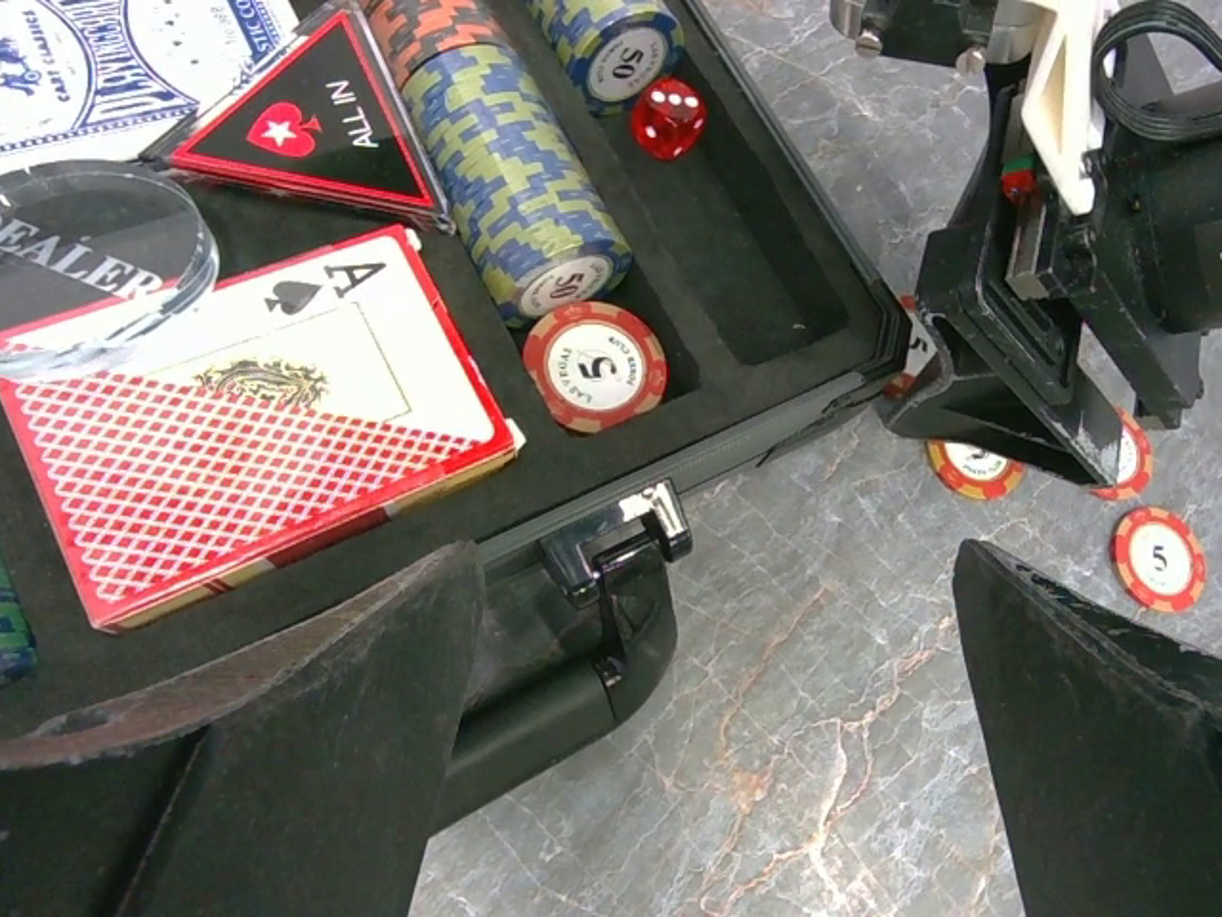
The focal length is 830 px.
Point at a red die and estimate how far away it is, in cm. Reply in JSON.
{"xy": [667, 113], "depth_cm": 25.5}
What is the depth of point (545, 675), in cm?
22.4
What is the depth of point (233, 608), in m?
0.17
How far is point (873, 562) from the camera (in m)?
0.28
